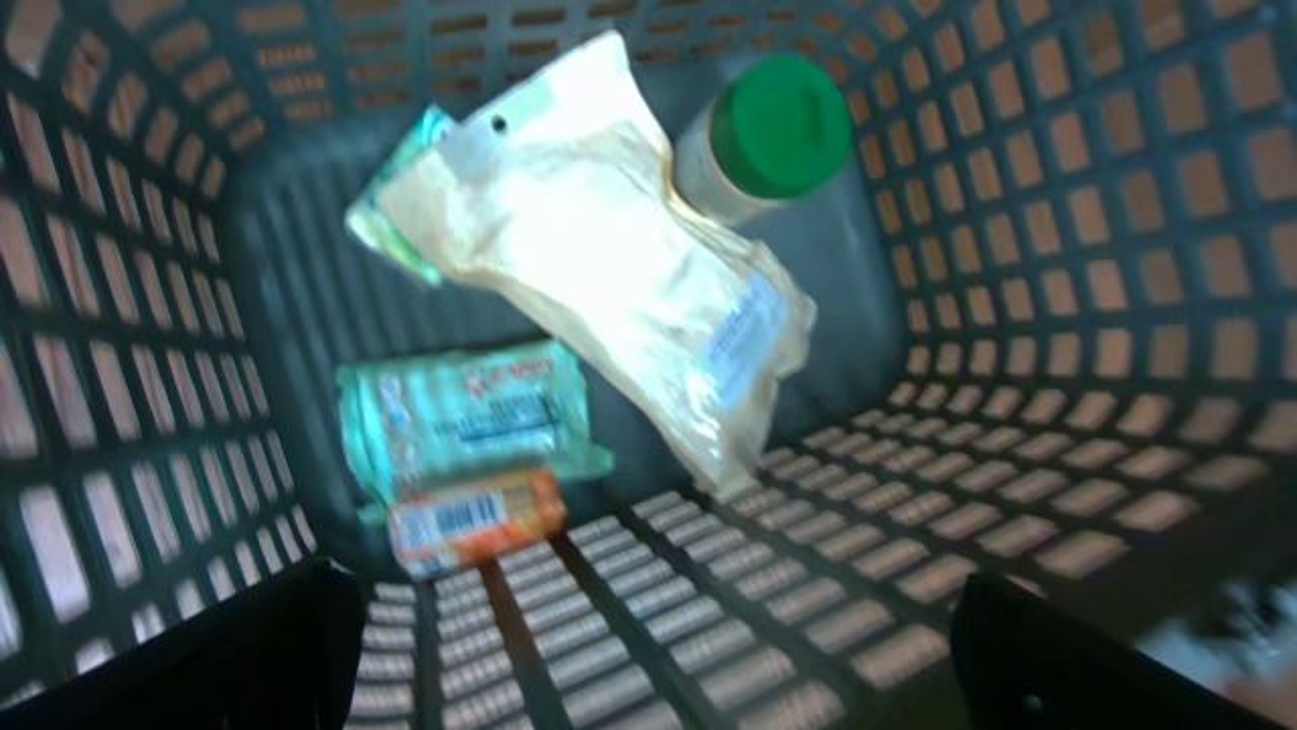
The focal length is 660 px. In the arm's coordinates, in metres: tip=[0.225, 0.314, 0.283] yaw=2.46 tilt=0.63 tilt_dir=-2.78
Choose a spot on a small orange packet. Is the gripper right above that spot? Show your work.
Small orange packet: at (471, 520)
Where the gripper would land: (477, 468)
Error right in the picture ≈ -0.006 m
Error up in the picture ≈ -0.020 m
Picture right, in the arm's axes = (cos(yaw), sin(yaw)) = (cos(2.46), sin(2.46)) = (-0.777, 0.630)
Picture up, in the arm's axes = (-sin(yaw), cos(yaw)) = (-0.630, -0.777)
Move = error right · picture right + error up · picture up = -0.006 · (-0.777, 0.630) + (-0.020) · (-0.630, -0.777) = (0.017, 0.012) m
Target = tip + move = (0.225, 0.314) + (0.017, 0.012) = (0.242, 0.326) m
Distance to move = √(0.017² + 0.012²) = 0.021 m
Lined up (within 0.02 m)? 0.021 ≥ 0.02, so no
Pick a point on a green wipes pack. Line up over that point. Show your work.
Green wipes pack: at (456, 414)
Where the gripper would land: (477, 468)
Error right in the picture ≈ -0.011 m
Error up in the picture ≈ 0.026 m
Picture right, in the arm's axes = (cos(yaw), sin(yaw)) = (cos(2.46), sin(2.46)) = (-0.777, 0.630)
Picture up, in the arm's axes = (-sin(yaw), cos(yaw)) = (-0.630, -0.777)
Move = error right · picture right + error up · picture up = -0.011 · (-0.777, 0.630) + 0.026 · (-0.630, -0.777) = (-0.008, -0.027) m
Target = tip + move = (0.225, 0.314) + (-0.008, -0.027) = (0.217, 0.287) m
Distance to move = √((-0.008)² + (-0.027)²) = 0.028 m
Already lined up (within 0.02 m)? 0.028 ≥ 0.02, so no
